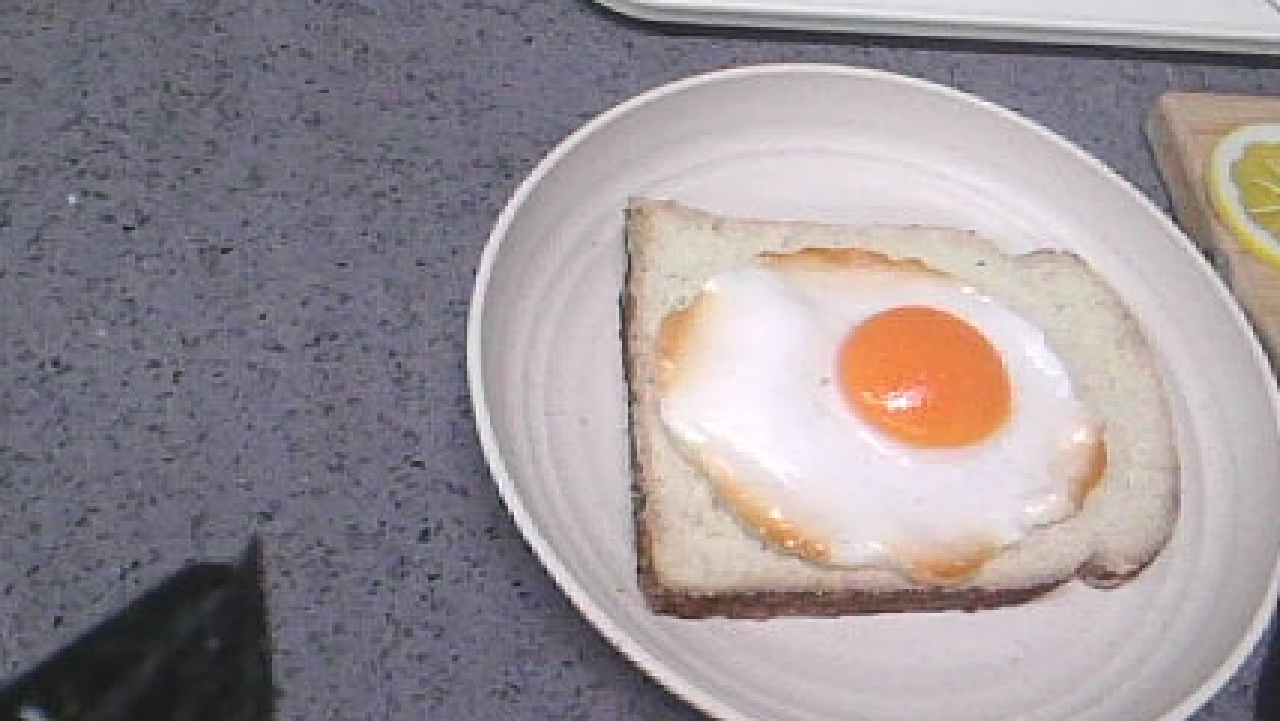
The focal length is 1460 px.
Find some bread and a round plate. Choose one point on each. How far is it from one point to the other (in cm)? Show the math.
Bread: at (704, 566), depth ~ 31.0 cm
Round plate: at (1054, 686), depth ~ 32.6 cm
Gap in the image plane ~ 8.2 cm
Depth gap = 32.6 - 31.0 = 1.6 cm
Total distance = sqrt(gap in the image plane**2 + depth gap**2) = sqrt(8.2**2 + 1.6**2) = 8.4 cm
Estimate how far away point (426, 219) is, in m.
0.372
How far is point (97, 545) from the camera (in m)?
0.302
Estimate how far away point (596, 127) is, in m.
0.369
